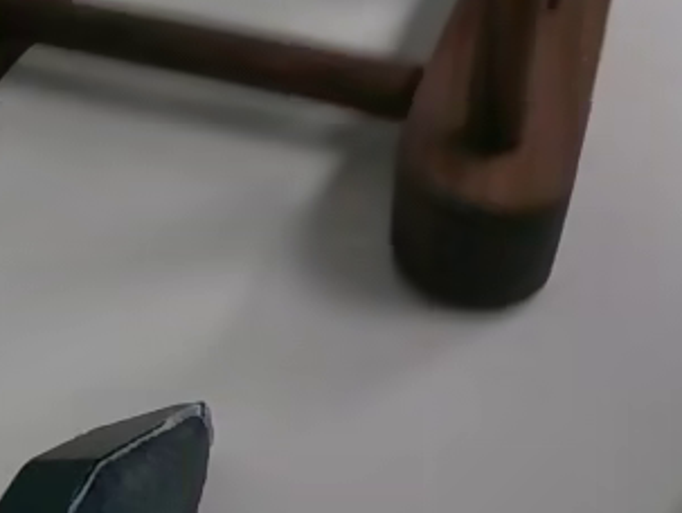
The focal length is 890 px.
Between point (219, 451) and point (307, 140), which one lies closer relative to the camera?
point (219, 451)

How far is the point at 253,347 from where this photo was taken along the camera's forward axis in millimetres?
112

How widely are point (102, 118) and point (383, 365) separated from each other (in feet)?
0.207

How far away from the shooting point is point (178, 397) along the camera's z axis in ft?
0.349

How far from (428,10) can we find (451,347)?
7.9 centimetres

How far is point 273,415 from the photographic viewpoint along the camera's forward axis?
0.105 m

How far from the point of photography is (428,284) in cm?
11.6

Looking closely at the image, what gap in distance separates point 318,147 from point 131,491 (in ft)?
0.234

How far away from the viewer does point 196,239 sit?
0.408ft

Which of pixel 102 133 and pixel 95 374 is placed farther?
pixel 102 133

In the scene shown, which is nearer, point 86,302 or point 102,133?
point 86,302

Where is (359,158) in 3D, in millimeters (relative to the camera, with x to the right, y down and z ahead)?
(3, -14, 137)

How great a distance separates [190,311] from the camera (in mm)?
116

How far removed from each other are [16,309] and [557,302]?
0.069 meters

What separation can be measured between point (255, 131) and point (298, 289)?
3.3 centimetres

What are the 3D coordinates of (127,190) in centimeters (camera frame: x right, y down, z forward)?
(-3.0, -0.9, 13.1)

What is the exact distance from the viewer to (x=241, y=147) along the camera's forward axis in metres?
0.138

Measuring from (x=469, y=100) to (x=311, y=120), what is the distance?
0.038 m

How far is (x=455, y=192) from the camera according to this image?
105mm

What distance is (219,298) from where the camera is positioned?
0.117 m

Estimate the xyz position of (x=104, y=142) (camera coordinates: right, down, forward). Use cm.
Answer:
(-3.5, -1.6, 13.9)
